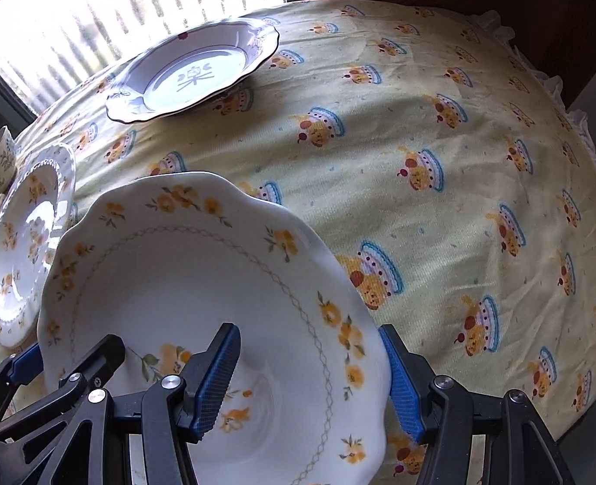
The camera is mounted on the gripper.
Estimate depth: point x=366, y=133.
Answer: approximately 7.1 in
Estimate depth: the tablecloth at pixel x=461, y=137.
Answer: approximately 7.0 in
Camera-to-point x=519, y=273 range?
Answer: approximately 5.6 in
